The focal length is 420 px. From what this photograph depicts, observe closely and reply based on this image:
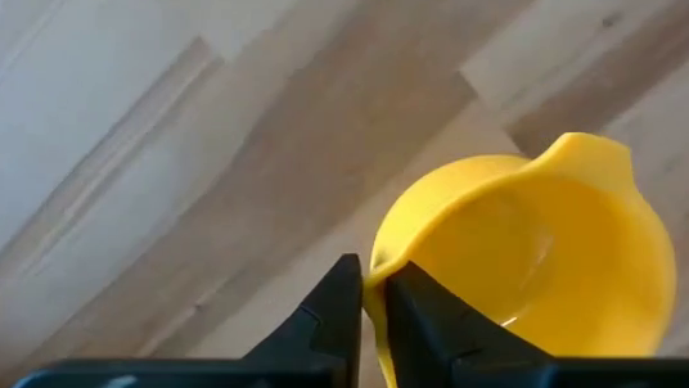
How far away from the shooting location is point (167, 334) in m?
0.141

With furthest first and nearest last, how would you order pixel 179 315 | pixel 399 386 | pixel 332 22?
pixel 179 315 > pixel 332 22 > pixel 399 386

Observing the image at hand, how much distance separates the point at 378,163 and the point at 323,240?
3.0cm

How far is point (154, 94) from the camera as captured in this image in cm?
11.9

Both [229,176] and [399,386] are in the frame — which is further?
[229,176]

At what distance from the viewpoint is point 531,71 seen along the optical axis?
12.1 cm

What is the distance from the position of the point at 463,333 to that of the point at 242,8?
0.099 m

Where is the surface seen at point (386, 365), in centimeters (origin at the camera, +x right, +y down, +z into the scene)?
(1.0, 3.9, 9.5)

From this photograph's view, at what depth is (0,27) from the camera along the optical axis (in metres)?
0.112

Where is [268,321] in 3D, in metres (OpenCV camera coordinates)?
(-0.026, 0.044, 0.141)

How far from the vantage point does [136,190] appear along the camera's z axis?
0.415 ft

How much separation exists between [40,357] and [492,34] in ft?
0.598

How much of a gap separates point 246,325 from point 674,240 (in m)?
0.146

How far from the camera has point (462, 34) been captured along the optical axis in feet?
0.385

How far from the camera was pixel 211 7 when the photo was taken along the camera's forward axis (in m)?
0.113

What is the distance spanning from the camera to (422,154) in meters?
0.127

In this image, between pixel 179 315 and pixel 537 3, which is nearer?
pixel 537 3

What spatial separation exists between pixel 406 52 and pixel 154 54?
71 millimetres

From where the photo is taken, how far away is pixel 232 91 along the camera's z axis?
11.9 centimetres

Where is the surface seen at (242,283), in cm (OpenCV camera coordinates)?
(-3.4, 3.0, 13.6)

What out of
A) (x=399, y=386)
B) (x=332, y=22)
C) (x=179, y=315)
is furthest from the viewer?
(x=179, y=315)

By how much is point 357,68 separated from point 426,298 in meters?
0.070

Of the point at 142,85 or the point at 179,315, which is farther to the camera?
the point at 179,315
